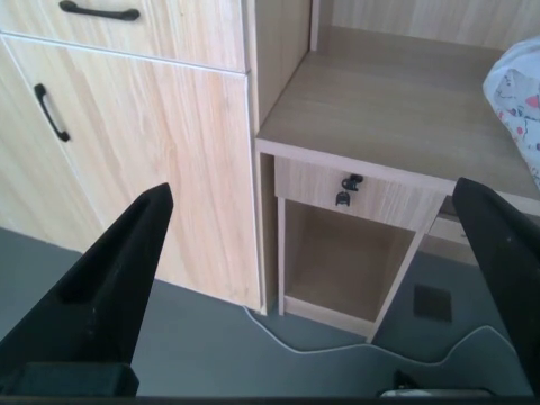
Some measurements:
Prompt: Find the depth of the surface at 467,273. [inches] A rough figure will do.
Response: 45 inches

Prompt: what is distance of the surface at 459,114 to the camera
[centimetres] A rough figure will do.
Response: 65 centimetres

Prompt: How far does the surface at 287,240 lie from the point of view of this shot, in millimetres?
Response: 843 millimetres

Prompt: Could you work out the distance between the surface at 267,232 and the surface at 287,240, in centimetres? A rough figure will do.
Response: 6 centimetres

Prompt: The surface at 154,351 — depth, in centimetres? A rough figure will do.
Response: 101 centimetres

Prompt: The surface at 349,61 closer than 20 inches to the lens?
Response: no

